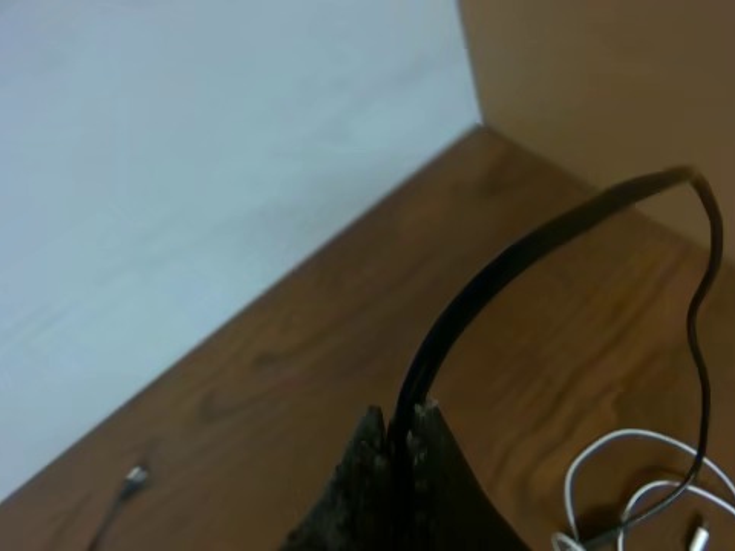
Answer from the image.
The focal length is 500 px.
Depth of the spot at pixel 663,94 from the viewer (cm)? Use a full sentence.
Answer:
The spot at pixel 663,94 lies at roughly 37.3 cm from the camera.
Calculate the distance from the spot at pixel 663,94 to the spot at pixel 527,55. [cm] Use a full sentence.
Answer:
In the real scene, the spot at pixel 663,94 and the spot at pixel 527,55 are separated by 14.4 cm, point to point.
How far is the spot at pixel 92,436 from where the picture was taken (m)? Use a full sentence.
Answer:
Relative to the camera, the spot at pixel 92,436 sits at a depth of 0.558 m.
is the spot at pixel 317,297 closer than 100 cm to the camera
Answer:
Yes.
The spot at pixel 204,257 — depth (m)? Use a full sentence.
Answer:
The estimated depth of the spot at pixel 204,257 from the camera is 0.509 m.
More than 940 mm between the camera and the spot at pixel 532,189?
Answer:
No.
